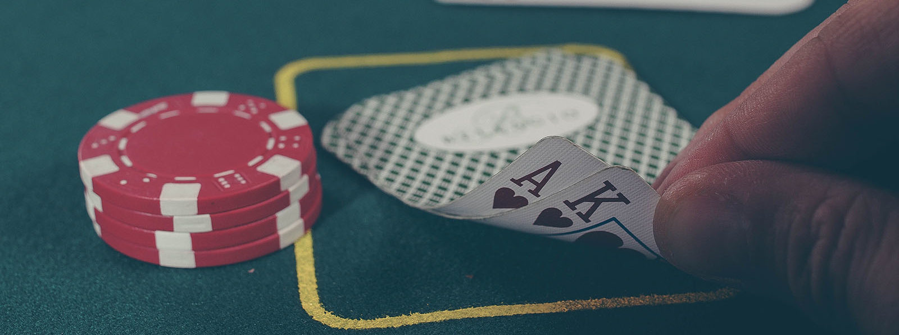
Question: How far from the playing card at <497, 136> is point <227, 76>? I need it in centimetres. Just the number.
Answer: 6.3

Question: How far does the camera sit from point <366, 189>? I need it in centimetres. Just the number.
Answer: 21.4

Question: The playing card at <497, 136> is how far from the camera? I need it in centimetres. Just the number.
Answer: 23.0

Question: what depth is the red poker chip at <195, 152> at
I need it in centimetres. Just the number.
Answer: 19.5

